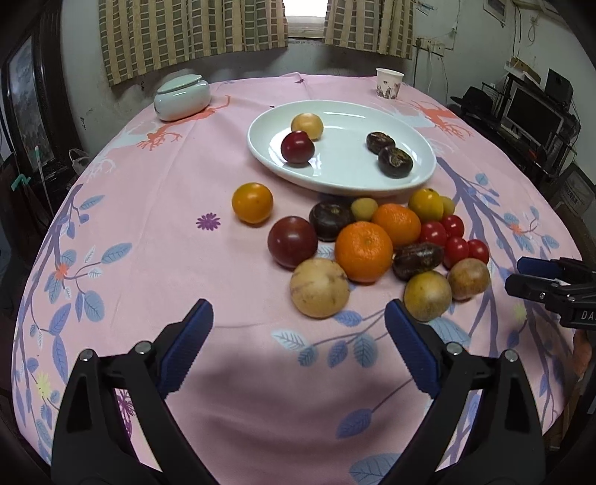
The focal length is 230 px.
need width of the red plum
Tell me briefly. Answer: Maybe 39 mm.
How far off is the red plum from whoever took this picture? Tell me briefly. Answer: Estimated at 246 mm.
What's the z-distance of the yellow fruit from the camera? Answer in a sentence. Answer: I'd estimate 291 mm.
In this picture, how far from the camera is the pink worktop? Answer in a sentence. Answer: It's 206 mm away.
Kindly provide the distance between the lidded jar near (181, 97) and the red plum near (297, 146). Answer in a sentence. Answer: I get 336 mm.
